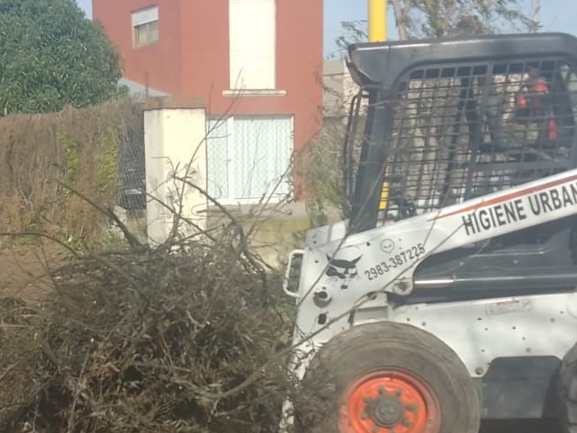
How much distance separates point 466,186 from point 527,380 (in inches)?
45.5

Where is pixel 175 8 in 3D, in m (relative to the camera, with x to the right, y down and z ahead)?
(-2.71, -4.93, 27.61)

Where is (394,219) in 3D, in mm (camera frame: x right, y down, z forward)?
(605, 22, 6794)

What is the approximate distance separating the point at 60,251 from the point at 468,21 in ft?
46.1

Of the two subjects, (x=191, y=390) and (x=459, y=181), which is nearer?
(x=191, y=390)

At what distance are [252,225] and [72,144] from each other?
9663 mm

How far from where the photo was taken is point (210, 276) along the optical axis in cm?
578

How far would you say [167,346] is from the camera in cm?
542

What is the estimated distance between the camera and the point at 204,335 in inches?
222

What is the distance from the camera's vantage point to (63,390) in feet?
17.5

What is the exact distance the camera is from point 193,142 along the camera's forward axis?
13085 mm

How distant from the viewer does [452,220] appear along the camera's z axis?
642cm

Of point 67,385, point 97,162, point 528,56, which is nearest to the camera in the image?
point 67,385

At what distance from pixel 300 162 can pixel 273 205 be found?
104 centimetres

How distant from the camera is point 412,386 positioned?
20.7 ft

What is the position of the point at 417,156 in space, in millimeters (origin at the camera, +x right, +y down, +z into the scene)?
(729, -334, 6788)

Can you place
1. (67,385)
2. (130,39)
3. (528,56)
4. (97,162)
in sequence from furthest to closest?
(130,39) → (97,162) → (528,56) → (67,385)

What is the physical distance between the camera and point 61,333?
17.6 feet

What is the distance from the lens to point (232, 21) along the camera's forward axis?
2820 centimetres

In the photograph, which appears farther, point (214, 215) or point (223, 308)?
point (214, 215)

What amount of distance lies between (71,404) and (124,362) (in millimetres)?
323

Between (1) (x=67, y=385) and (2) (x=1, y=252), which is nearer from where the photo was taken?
(1) (x=67, y=385)

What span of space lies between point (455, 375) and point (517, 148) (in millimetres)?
1370
